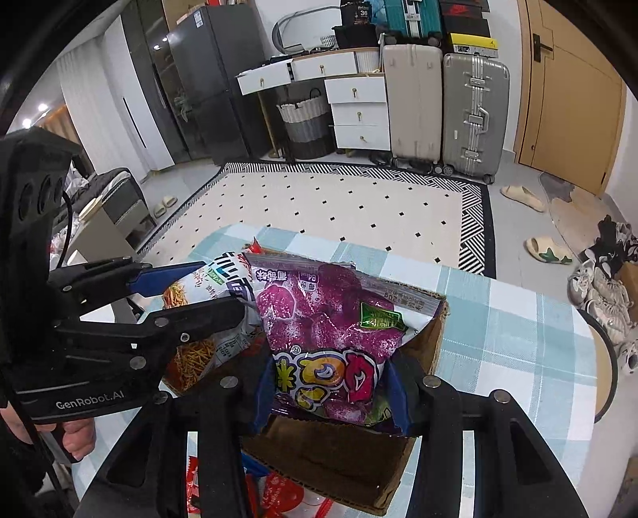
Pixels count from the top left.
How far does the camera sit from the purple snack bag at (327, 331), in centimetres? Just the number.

10

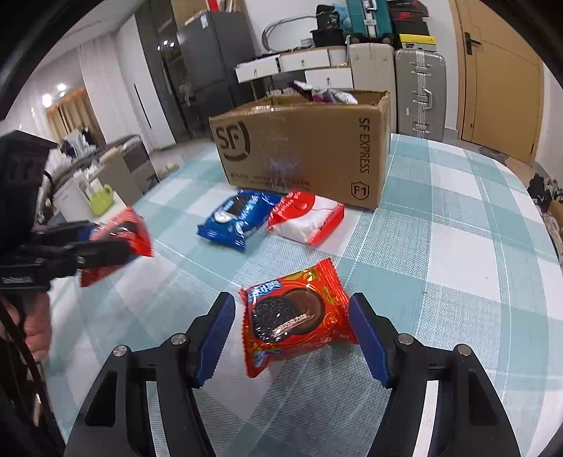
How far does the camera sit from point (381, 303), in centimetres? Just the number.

16

